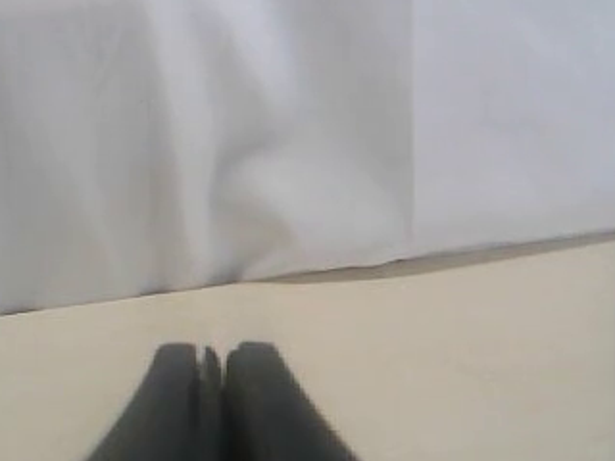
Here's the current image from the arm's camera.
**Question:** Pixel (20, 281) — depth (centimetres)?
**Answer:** around 71.1cm

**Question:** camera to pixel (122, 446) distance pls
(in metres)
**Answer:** around 0.087m

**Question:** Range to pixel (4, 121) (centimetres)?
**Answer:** around 66.0cm

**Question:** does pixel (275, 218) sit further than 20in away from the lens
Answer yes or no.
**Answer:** yes

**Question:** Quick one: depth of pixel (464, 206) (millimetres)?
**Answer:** around 738mm

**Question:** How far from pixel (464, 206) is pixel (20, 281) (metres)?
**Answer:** around 0.345m

